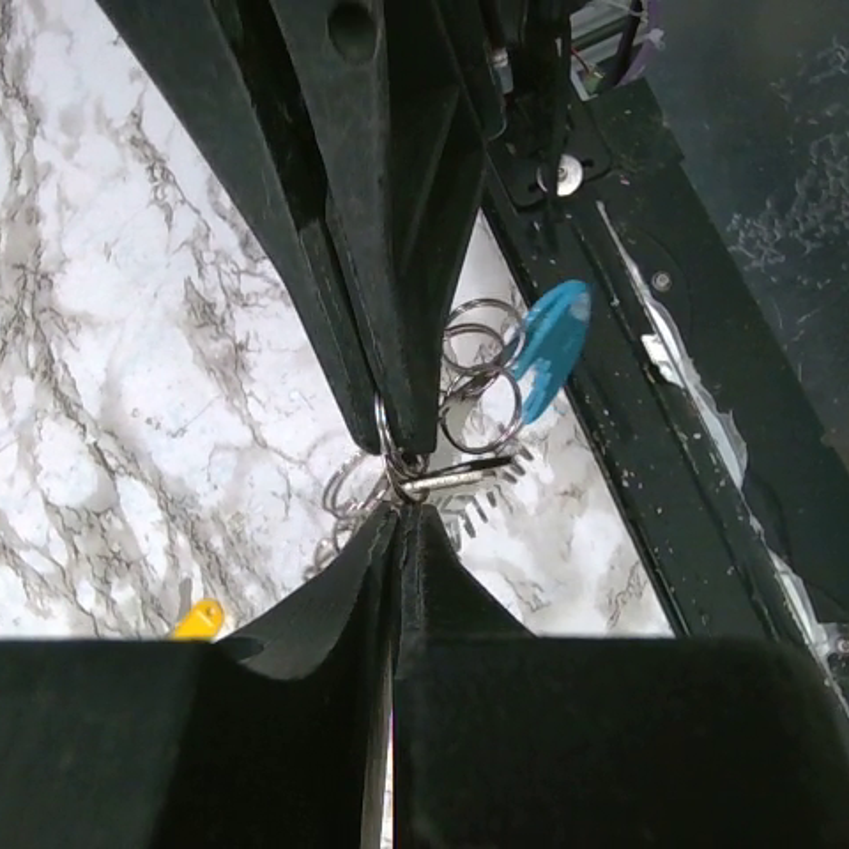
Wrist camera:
<question>Q: lateral offset of the tiny yellow key near 204,619 from the end effector's fingertips.</question>
<answer>left 0.141 meters</answer>
<question>How far is the tiny yellow key near 204,619 beyond where the jaws currently end, along the gripper axis?</question>
<answer>0.113 meters</answer>
